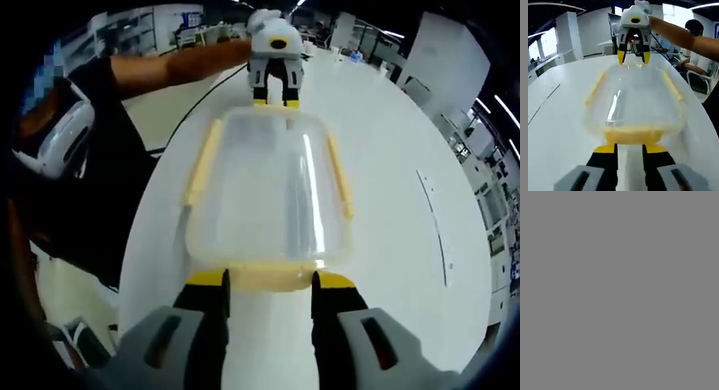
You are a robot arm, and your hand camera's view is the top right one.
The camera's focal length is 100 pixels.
Find the distance between point [603, 66] and the camera.
[1] 13.2 inches
[2] 20.4 inches
[3] 31.4 inches
[2]
Which is the closer of the two, the white table at [549, 126] or point [547, 85]?
[1] point [547, 85]
[2] the white table at [549, 126]
[2]
What's the length of the vector from point [569, 98] to the white table at [549, 126]?
[1] 5.0 inches
[2] 2.6 inches
[1]
Going by depth from the camera, is point [626, 57] the nearer one relative to point [569, 98]?
[1] Yes
[2] No
[2]
